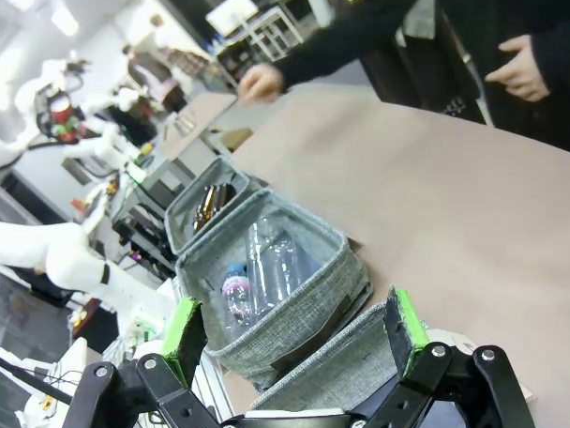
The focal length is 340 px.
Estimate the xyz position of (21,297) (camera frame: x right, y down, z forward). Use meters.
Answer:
(-3.511, 1.081, 3.474)

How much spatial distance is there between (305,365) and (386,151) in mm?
425

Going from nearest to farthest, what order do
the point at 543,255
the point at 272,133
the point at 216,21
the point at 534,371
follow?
the point at 534,371 → the point at 543,255 → the point at 272,133 → the point at 216,21

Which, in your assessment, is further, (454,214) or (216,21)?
(216,21)

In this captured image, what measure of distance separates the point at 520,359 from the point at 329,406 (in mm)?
222

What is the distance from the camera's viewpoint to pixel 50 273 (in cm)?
73.9

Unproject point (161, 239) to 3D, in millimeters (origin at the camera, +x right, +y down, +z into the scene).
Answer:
(-888, 183, 2347)

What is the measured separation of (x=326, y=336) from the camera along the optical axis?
40.7cm

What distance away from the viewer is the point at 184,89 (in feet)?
14.31

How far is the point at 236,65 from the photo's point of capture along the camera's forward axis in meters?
4.71

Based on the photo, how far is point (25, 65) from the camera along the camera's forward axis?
10.498 feet

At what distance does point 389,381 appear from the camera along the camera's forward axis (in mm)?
335

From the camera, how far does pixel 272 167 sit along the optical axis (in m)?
0.84

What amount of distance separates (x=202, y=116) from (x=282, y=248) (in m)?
1.99

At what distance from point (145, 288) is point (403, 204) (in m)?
0.76

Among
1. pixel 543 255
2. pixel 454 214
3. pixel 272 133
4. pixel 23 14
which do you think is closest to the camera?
pixel 543 255

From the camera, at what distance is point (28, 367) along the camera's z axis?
860 mm

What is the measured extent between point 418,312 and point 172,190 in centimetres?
228.4

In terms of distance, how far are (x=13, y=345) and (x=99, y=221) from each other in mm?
2665

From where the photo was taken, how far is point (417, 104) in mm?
1127

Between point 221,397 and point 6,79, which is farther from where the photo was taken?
point 6,79

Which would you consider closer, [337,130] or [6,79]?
[337,130]

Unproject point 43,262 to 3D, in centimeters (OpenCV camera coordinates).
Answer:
(-63.9, 12.4, 73.9)
